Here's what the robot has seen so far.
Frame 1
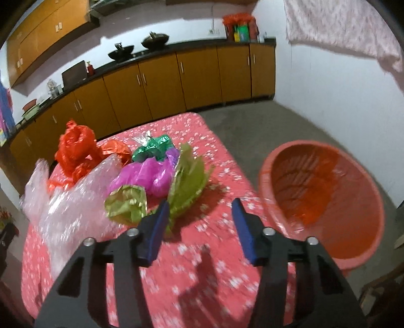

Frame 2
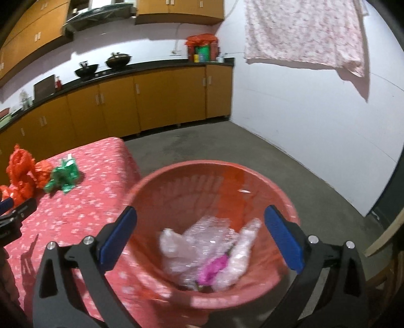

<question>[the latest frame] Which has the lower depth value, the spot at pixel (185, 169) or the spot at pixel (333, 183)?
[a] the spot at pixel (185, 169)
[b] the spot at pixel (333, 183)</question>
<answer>[a]</answer>
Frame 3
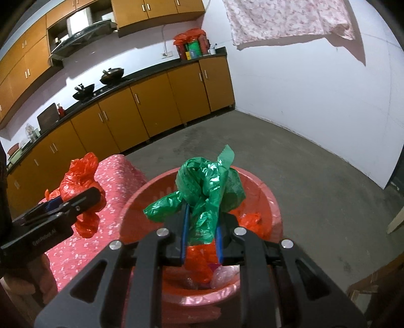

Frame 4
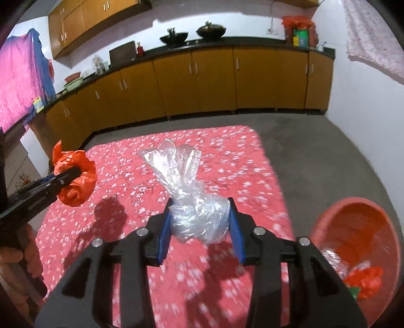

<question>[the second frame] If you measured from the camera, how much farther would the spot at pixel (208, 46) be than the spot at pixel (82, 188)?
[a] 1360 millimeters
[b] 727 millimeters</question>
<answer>[a]</answer>
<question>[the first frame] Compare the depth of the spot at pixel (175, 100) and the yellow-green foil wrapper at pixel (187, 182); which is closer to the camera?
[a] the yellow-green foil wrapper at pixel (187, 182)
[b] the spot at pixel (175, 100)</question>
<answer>[a]</answer>
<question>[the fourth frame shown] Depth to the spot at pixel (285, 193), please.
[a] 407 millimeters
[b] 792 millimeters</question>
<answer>[b]</answer>
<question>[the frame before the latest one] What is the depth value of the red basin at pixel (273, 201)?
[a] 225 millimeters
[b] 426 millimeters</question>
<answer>[a]</answer>
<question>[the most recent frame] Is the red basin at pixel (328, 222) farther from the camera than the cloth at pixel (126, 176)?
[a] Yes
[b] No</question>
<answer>[b]</answer>
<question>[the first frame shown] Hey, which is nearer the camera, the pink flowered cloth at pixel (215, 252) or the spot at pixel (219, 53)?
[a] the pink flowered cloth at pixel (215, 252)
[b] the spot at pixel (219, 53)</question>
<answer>[a]</answer>
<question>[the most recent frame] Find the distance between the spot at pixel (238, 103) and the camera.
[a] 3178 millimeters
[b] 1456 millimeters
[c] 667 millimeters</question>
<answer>[b]</answer>
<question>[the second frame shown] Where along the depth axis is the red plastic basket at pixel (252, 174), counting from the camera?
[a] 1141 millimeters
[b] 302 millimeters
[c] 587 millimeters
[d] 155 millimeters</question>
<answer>[b]</answer>
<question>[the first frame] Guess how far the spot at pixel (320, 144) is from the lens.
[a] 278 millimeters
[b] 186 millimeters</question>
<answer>[a]</answer>
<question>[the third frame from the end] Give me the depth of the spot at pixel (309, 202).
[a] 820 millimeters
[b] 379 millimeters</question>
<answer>[a]</answer>
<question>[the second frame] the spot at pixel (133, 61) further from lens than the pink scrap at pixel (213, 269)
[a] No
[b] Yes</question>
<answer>[b]</answer>
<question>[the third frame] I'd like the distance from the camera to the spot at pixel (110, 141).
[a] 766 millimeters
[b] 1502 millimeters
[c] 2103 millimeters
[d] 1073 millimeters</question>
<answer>[b]</answer>
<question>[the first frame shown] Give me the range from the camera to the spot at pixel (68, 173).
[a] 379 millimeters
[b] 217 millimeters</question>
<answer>[b]</answer>
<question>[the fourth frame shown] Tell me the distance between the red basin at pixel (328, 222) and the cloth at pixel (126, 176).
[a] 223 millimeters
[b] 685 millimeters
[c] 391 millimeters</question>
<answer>[c]</answer>
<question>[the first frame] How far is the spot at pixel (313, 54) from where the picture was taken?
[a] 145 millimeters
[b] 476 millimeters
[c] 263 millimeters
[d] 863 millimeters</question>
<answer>[d]</answer>
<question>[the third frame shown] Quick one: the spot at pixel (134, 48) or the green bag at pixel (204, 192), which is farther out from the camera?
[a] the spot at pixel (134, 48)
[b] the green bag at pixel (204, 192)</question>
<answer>[a]</answer>
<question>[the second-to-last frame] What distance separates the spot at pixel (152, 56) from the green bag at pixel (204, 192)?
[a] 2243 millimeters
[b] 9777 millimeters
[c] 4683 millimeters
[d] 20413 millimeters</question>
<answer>[a]</answer>
